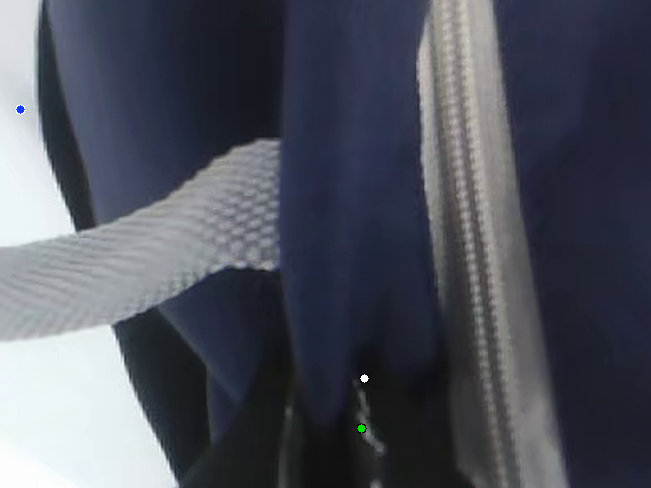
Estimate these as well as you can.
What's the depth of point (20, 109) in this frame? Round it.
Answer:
Approximately 0.33 meters.
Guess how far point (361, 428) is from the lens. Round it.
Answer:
About 0.09 meters from the camera.
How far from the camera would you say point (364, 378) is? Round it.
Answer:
Roughly 0.11 meters.
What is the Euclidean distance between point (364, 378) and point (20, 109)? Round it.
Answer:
It comes to 0.26 meters.
